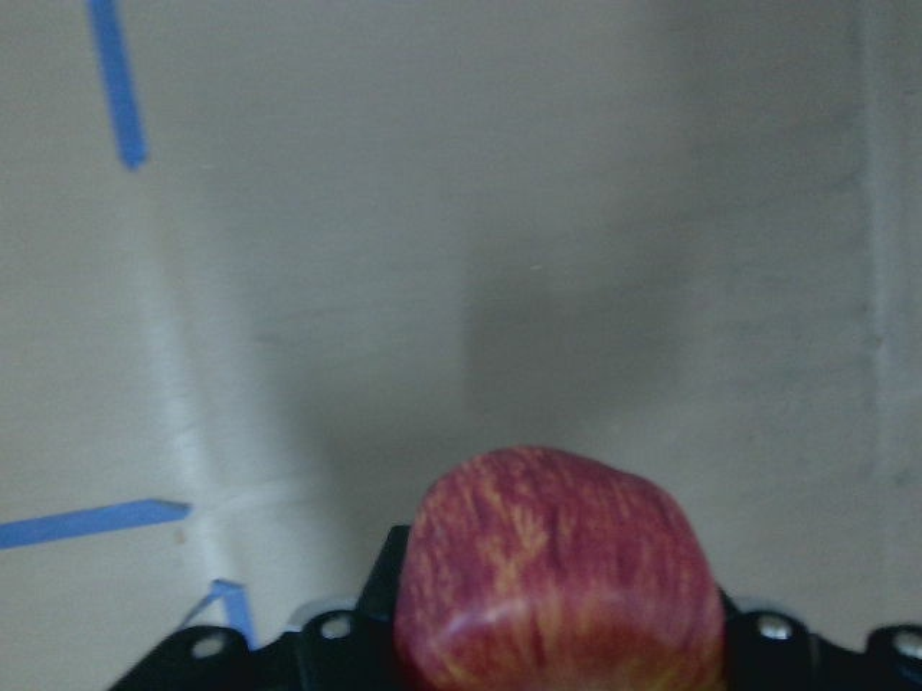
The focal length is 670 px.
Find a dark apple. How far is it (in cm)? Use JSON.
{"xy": [555, 575], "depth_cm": 10.3}
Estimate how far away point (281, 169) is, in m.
0.198
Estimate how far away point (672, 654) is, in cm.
10.2
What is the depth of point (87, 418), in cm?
20.8
